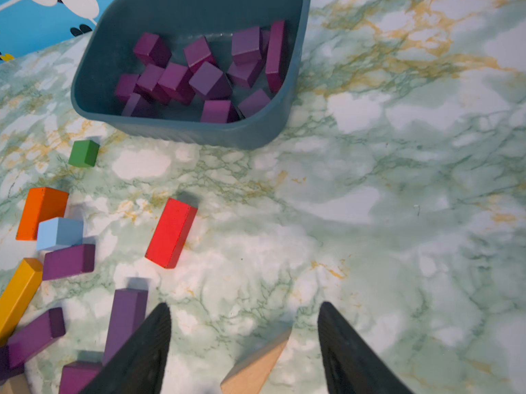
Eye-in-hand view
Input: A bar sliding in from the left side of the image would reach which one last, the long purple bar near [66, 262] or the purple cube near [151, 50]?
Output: the purple cube
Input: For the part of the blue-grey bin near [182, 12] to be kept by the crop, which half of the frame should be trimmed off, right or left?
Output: right
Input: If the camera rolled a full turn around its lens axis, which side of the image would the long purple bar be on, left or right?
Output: left
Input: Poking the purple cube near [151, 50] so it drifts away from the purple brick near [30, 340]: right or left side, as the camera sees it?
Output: left
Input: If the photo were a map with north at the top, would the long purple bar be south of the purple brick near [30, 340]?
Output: no
